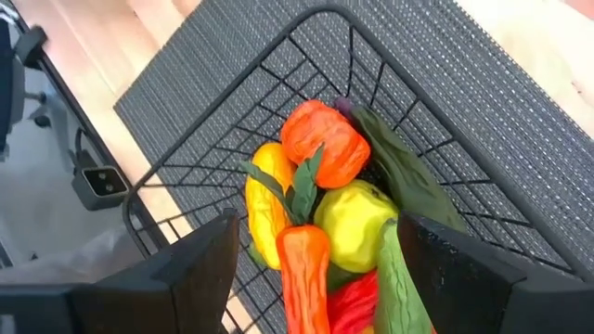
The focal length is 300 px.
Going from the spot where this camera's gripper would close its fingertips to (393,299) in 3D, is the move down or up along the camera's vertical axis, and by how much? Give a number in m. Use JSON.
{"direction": "down", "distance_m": 0.067}

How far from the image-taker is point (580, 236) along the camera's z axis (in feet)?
0.790

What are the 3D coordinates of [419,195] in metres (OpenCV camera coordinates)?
(0.094, 0.020, 0.224)

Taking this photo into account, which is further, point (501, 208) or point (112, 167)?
point (112, 167)

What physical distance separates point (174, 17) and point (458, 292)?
0.399m

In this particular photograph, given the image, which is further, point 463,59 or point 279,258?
point 463,59

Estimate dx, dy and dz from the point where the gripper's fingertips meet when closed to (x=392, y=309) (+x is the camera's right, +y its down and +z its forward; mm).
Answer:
(54, 74, 89)

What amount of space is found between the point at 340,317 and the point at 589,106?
260 millimetres

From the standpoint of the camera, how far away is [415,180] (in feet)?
0.742

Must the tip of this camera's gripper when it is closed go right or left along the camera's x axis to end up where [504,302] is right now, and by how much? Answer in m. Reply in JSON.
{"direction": "right", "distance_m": 0.033}

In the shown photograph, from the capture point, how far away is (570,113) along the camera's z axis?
0.241 m

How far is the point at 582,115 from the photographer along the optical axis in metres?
0.238

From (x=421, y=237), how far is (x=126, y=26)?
0.435m

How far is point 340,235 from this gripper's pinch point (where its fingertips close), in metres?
0.128

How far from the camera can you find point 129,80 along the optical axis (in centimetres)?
38.3

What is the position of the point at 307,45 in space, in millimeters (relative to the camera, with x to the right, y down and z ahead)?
(14, -126, 307)

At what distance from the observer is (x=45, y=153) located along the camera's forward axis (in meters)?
1.608

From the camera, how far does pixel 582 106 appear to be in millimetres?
238

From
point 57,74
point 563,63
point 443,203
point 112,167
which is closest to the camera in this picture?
point 443,203

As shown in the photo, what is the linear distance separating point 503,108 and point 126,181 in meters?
0.422

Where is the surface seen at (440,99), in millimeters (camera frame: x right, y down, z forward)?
(132, -62, 270)

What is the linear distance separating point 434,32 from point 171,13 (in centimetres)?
29.6

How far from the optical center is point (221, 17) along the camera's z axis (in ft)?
1.107

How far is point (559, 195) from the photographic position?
0.801ft

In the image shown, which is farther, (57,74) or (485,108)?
(57,74)

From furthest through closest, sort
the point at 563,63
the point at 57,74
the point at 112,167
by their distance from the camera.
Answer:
the point at 57,74 → the point at 112,167 → the point at 563,63

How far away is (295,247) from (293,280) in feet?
0.082
